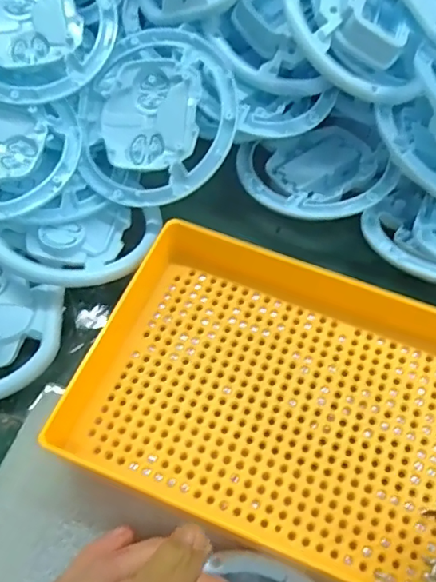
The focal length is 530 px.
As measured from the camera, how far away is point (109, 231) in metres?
0.330

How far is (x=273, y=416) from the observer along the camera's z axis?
0.906 ft

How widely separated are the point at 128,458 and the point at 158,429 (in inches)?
0.82

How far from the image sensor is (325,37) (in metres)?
0.297

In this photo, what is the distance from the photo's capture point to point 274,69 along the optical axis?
1.093 feet

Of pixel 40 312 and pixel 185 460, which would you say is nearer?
pixel 185 460

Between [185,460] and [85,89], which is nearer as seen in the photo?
[185,460]

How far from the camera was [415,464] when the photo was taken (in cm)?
26.5

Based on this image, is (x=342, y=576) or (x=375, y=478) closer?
(x=342, y=576)

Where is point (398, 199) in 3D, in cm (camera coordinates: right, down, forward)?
(12.0, -6.0, 35.3)

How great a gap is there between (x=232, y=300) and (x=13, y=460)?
14.9 cm

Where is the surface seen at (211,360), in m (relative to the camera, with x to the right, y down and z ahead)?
(-0.004, 0.039, 0.294)

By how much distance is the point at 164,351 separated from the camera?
29.7 cm

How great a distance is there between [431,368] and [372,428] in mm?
54

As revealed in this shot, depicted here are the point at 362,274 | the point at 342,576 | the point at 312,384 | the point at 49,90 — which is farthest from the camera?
the point at 362,274

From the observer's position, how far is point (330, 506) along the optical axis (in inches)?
9.93

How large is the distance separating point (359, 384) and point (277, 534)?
9.2 centimetres

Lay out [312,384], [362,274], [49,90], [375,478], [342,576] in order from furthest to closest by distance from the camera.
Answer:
[362,274] > [49,90] > [312,384] > [375,478] > [342,576]

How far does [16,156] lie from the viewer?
1.058ft

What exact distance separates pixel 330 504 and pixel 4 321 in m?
0.204

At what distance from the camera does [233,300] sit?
1.041 ft

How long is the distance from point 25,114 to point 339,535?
0.963 ft

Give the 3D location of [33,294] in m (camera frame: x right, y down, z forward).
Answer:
(-0.109, 0.002, 0.311)
